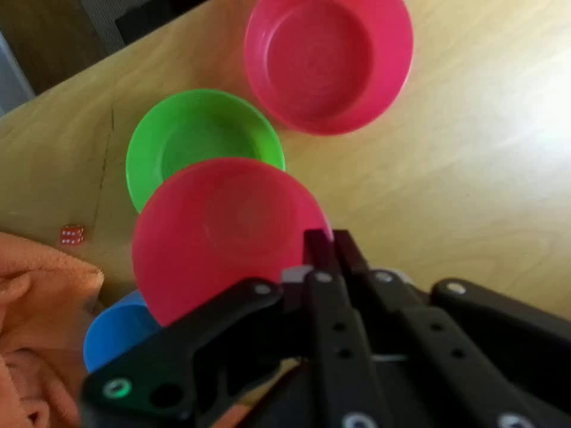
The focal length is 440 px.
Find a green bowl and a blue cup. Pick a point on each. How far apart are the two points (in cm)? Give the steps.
Green bowl: pixel (201, 125), depth ≈ 36.1 cm
Blue cup: pixel (125, 324), depth ≈ 33.5 cm
Difference in the image plane ≈ 16.8 cm
Depth difference = 36.1 - 33.5 = 2.6 cm
Distance = sqrt(difference in the image plane^2 + depth difference^2) = sqrt(16.8^2 + 2.6^2) = 17.0 cm
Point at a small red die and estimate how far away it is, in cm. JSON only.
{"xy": [72, 230], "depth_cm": 37.2}
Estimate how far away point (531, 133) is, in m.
0.358
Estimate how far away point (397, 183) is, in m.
0.370
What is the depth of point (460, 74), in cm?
35.3
